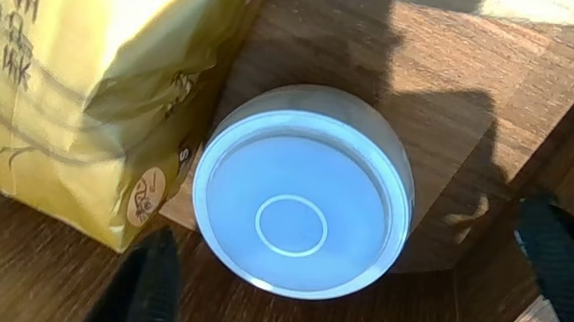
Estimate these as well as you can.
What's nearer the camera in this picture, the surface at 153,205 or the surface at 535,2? The surface at 535,2.
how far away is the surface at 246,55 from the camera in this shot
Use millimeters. 216 mm.
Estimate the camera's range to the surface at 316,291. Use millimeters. 194 mm.
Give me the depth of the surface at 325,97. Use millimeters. 183 mm.
